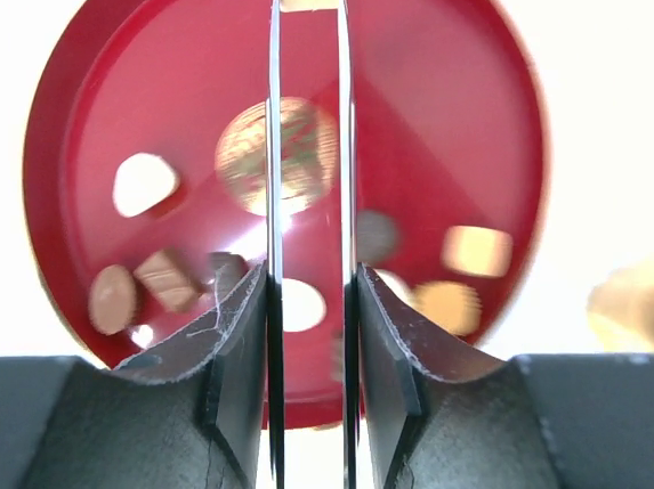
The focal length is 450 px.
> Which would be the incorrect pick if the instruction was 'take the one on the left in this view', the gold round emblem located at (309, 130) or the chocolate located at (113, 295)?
the gold round emblem
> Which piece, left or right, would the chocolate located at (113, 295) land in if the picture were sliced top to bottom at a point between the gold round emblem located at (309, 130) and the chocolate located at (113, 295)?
left
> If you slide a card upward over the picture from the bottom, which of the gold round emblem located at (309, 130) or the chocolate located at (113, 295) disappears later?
the gold round emblem
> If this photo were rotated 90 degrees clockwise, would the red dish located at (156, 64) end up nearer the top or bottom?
top
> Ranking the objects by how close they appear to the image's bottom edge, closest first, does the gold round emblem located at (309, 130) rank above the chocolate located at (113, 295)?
no
